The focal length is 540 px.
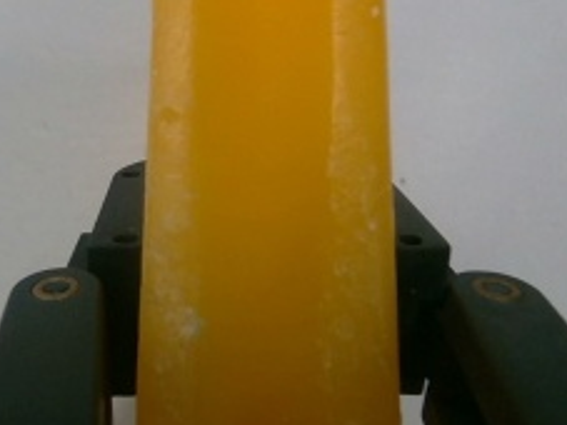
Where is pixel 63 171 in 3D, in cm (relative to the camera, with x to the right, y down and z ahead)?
(-5.5, -1.0, 12.9)

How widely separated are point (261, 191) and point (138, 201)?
0.032m

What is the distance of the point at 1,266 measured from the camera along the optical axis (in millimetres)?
123

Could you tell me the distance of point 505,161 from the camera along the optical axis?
147 mm

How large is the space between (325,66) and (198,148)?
2.2cm

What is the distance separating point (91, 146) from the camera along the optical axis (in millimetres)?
131

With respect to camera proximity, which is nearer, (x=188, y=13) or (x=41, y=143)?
(x=188, y=13)

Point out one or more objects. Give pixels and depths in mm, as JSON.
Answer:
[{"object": "bar", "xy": [268, 218], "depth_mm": 74}]

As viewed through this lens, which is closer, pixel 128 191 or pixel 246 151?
pixel 246 151

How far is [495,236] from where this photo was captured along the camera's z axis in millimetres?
143

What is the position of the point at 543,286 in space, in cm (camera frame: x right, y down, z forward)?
(6.3, 1.8, 14.3)

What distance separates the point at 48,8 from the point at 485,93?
0.116 metres

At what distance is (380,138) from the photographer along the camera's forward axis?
79mm

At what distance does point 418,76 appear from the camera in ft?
0.482

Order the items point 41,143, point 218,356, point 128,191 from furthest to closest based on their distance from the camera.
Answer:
point 41,143 → point 128,191 → point 218,356

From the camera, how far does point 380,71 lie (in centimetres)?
8.1

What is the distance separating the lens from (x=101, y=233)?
0.083 m
